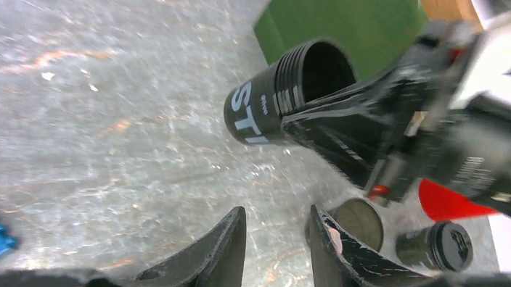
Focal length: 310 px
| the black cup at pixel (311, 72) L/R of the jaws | right |
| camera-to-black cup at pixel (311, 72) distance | 11.6 in |
